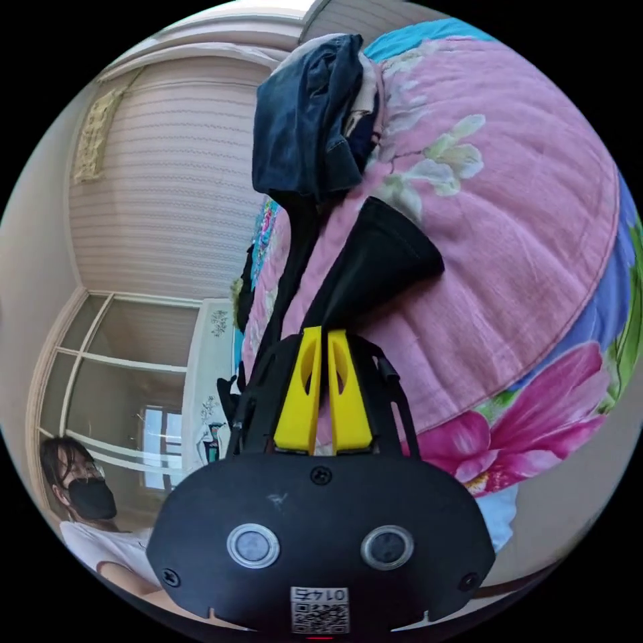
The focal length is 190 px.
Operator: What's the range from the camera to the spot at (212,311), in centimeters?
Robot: about 191.4 cm
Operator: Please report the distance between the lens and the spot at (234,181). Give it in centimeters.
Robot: about 122.0 cm
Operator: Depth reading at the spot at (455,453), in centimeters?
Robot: about 9.6 cm
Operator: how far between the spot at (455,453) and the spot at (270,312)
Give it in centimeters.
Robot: about 54.2 cm
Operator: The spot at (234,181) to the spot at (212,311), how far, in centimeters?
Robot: about 136.2 cm
